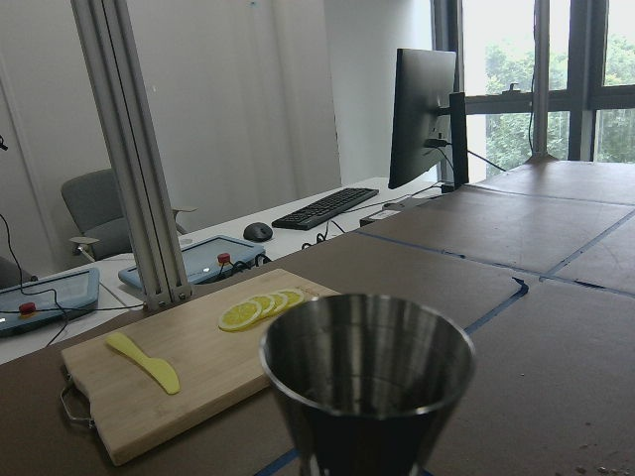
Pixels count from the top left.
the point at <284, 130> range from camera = 108.7 inches.
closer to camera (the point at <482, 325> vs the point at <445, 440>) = The point at <445, 440>.
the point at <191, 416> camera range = 16.9 inches.
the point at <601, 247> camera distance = 28.5 inches.
